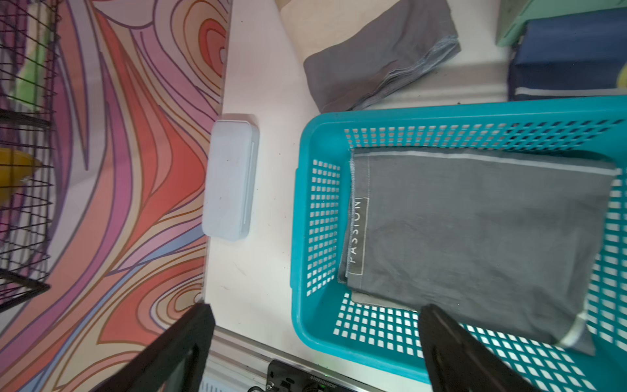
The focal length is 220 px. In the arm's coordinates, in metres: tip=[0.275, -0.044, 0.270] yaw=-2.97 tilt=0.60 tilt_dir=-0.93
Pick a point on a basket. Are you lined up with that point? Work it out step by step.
Basket: pixel (441, 112)
Where the gripper would land, going straight down: (361, 238)
Error right in the image: about 0.089 m
Error up in the image: about 0.133 m
Image right, in the arm's axes = (cos(yaw), sin(yaw)) = (cos(-2.97), sin(-2.97)) = (-0.985, -0.171)
Image up, in the arm's axes = (-sin(yaw), cos(yaw)) = (0.171, -0.985)
Move = error right * image right + error up * image up = 0.089 * (-0.985, -0.171) + 0.133 * (0.171, -0.985) = (-0.065, -0.146) m
Target = tip + move = (0.275, -0.044) + (-0.065, -0.146) = (0.210, -0.190) m
Distance to move = sqrt((-0.065)^2 + (-0.146)^2) = 0.160 m
Lined up (within 0.02 m)? 0.160 >= 0.02, so no
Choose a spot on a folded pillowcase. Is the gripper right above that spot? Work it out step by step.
Folded pillowcase: pixel (475, 237)
Where the gripper would land, going straight down: (361, 238)
Error right in the image: about 0.143 m
Error up in the image: about 0.006 m
Image right, in the arm's axes = (cos(yaw), sin(yaw)) = (cos(-2.97), sin(-2.97)) = (-0.985, -0.171)
Image up, in the arm's axes = (-sin(yaw), cos(yaw)) = (0.171, -0.985)
Move = error right * image right + error up * image up = 0.143 * (-0.985, -0.171) + 0.006 * (0.171, -0.985) = (-0.140, -0.030) m
Target = tip + move = (0.275, -0.044) + (-0.140, -0.030) = (0.135, -0.074) m
Distance to move = sqrt((-0.140)^2 + (-0.030)^2) = 0.143 m
Lined up (within 0.02 m)? 0.143 >= 0.02, so no
